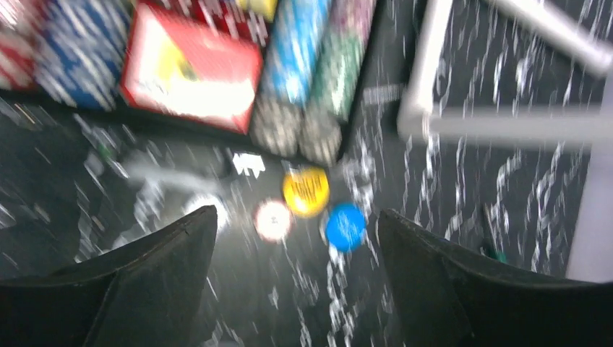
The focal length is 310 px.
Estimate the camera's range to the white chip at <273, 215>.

311 millimeters.

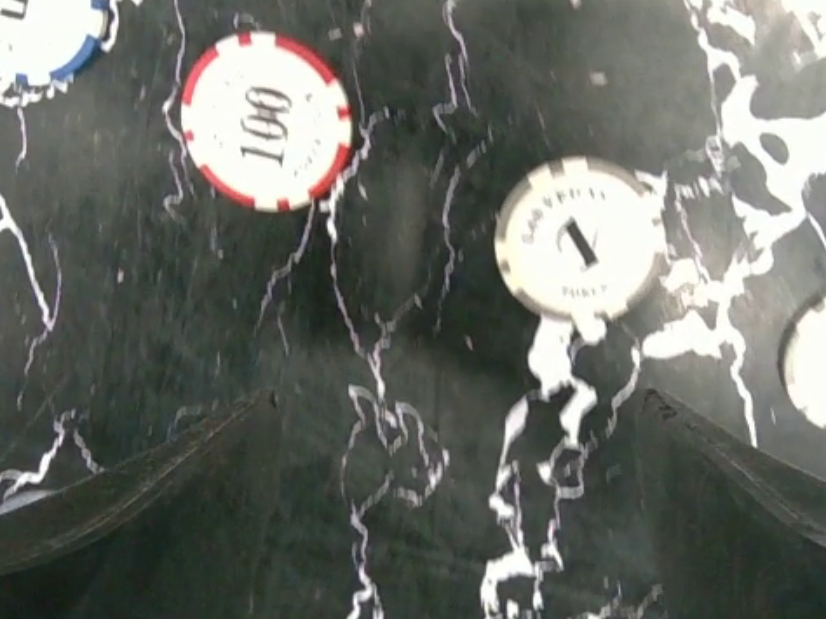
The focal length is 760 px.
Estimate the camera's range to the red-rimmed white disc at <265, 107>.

173 millimeters.

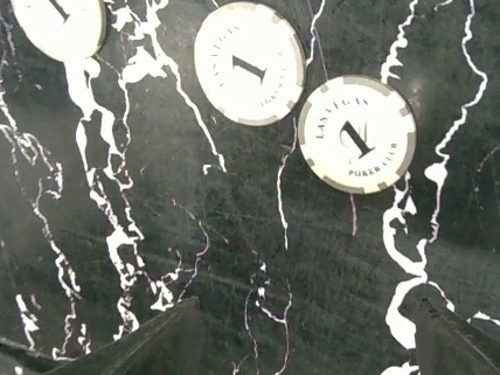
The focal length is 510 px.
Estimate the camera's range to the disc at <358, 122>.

164 millimeters.

